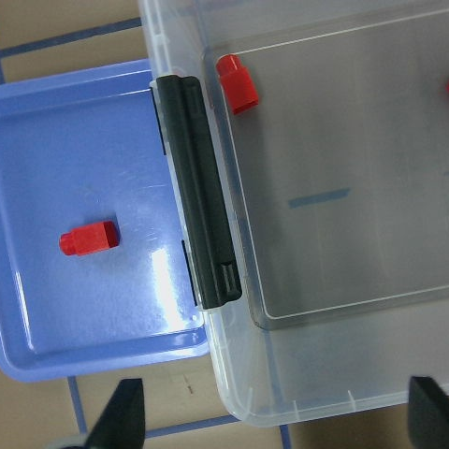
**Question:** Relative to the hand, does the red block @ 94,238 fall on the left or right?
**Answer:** Left.

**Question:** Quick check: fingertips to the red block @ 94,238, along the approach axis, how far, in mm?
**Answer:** 317mm.

